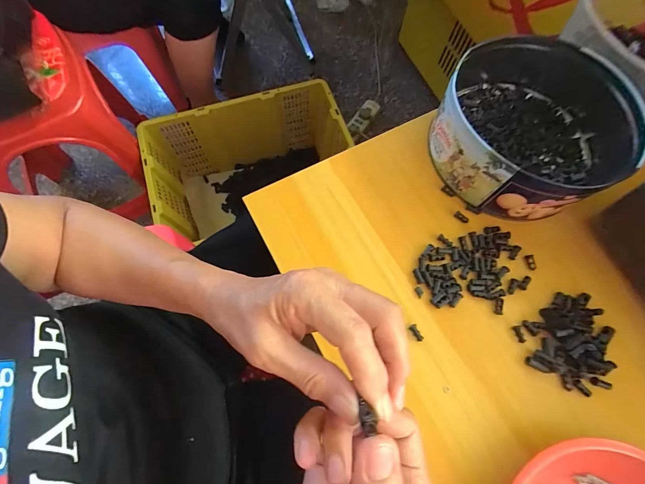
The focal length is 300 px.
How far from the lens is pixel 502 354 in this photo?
0.299m

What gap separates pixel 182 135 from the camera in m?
0.779

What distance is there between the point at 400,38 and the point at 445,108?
3.065 feet

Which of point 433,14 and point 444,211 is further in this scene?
point 433,14

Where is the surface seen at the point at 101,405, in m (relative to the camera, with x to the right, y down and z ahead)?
(-0.162, 0.120, 0.219)

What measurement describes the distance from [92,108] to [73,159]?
48.4 centimetres

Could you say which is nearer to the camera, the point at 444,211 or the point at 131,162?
the point at 444,211

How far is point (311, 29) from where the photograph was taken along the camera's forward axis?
1230 mm

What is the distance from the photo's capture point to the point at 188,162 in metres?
0.855

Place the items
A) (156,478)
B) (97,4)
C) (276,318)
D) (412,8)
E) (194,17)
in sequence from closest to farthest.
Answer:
(276,318) < (156,478) < (97,4) < (194,17) < (412,8)

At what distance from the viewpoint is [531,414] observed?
28.1 cm

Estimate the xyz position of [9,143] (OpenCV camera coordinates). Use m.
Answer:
(-0.534, -0.168, 0.512)

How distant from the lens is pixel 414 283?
0.319 meters

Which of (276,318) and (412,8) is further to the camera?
(412,8)

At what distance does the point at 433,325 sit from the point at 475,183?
155 mm

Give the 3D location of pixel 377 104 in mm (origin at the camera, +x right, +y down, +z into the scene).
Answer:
(183, -459, 1022)

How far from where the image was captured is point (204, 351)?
15.36 inches

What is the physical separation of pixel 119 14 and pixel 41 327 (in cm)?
76.4

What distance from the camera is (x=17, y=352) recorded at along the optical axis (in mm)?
172

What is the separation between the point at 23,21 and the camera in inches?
20.72

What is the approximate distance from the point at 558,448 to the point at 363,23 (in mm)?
1331

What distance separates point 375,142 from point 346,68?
2.966ft

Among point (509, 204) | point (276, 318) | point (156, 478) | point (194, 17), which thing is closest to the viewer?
point (276, 318)
